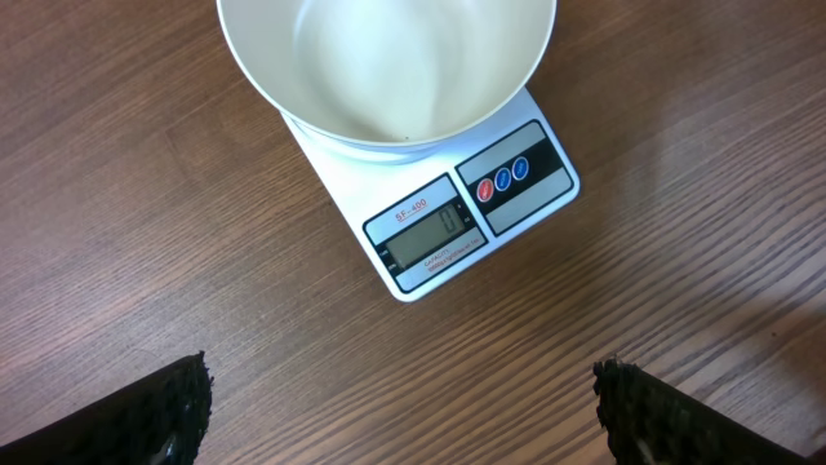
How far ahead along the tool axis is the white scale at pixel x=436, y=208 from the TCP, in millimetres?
Approximately 188 mm

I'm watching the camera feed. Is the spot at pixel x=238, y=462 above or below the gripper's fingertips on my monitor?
Below

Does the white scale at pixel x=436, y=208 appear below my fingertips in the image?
No

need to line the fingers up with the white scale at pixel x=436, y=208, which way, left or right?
Right

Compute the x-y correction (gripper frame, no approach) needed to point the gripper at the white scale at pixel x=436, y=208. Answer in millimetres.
Right by 16 mm, down by 36 mm

